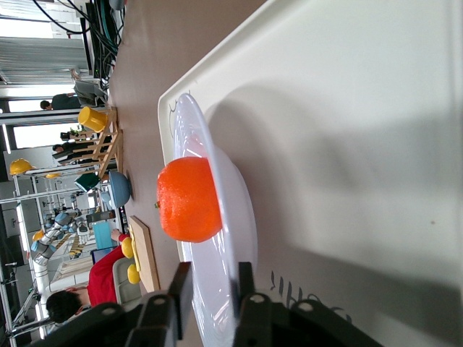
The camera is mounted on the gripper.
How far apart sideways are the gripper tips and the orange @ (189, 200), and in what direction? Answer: Lining my fingers up with the orange @ (189, 200) takes a sideways move of 2.0cm left.
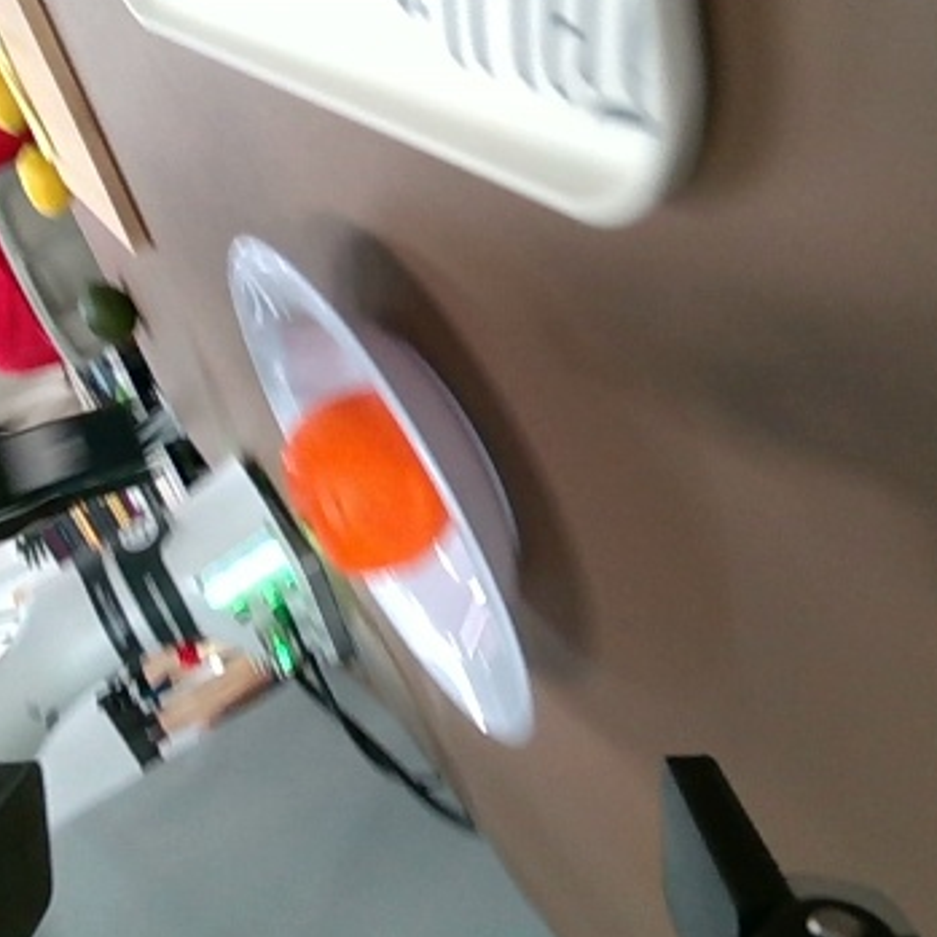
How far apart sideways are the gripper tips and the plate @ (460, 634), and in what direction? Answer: Lining my fingers up with the plate @ (460, 634) takes a sideways move of 2.8cm right.
